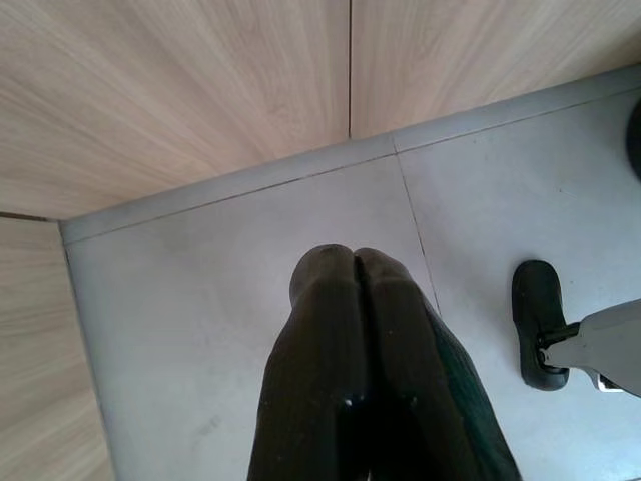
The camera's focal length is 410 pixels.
Query: How far does the floor near [180, 300] lie from the point of view of this shot? Measure in cm. Format: JSON
Result: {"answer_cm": 68.9}
Query: what is distance of the point at [617, 410] to the camera
Measure in cm. Format: JSON
Result: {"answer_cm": 61.7}
Query: Work out whether the point at [4, 207] or the point at [561, 396] is the more distant one. Format: JSON
Result: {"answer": "point at [561, 396]"}
Query: Straight-line distance, the point at [483, 178] to the point at [538, 358]? Measure in cm. Format: JSON
Result: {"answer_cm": 28.9}
Query: Is the point at [483, 178] further back in the scene than the point at [597, 362]? Format: JSON
Result: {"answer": true}
Query: At what distance from the camera does the point at [538, 358] appear? Measure in cm. Format: JSON
Result: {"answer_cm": 60.2}
